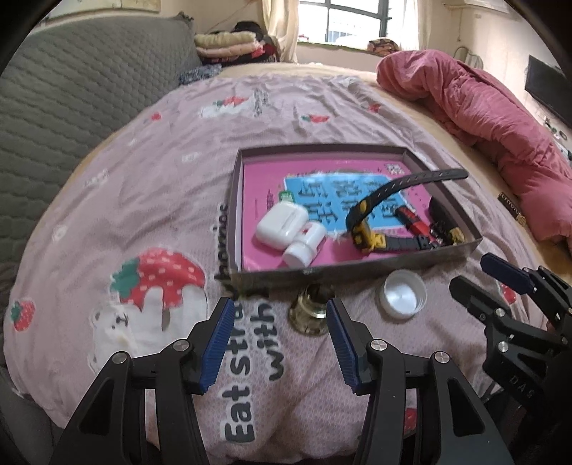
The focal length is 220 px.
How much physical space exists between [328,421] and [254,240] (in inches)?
7.61

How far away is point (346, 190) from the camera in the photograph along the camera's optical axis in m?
0.29

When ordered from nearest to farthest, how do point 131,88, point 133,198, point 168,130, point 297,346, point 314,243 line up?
point 297,346 < point 314,243 < point 133,198 < point 168,130 < point 131,88

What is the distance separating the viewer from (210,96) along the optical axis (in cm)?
59.9

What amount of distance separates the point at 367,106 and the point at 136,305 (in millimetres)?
761

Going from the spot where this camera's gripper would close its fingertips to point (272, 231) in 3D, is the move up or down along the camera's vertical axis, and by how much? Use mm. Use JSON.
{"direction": "up", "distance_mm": 49}

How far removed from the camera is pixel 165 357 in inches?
2.55

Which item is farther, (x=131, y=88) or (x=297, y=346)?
(x=131, y=88)

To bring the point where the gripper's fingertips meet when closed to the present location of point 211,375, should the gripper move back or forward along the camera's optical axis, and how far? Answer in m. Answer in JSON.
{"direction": "back", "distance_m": 0.059}

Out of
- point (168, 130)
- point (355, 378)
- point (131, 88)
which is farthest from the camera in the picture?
point (131, 88)

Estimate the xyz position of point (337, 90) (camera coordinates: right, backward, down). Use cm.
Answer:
(19.9, -64.0, -56.2)

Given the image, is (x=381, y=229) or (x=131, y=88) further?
(x=131, y=88)

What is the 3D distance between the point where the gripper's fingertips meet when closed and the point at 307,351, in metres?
0.07

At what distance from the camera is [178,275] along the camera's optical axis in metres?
0.20

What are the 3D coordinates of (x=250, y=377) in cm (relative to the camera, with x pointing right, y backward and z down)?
(-2.6, -15.4, 10.6)

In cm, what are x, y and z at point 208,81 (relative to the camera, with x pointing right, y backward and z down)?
(-33.5, -75.5, -74.1)

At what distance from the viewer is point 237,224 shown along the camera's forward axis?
24.1cm

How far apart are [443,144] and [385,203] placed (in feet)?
1.54

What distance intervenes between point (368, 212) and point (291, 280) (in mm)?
92

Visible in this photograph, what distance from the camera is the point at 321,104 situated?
53.0 centimetres

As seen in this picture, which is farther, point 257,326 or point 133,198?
point 133,198

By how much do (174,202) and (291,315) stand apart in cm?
21.6

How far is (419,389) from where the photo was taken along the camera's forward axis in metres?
0.06

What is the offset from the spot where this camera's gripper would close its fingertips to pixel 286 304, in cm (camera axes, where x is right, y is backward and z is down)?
(0.4, -6.8, 2.0)

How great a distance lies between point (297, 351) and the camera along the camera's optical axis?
169 millimetres

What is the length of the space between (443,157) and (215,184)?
0.47 metres

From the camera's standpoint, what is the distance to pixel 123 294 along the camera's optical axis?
0.611 feet
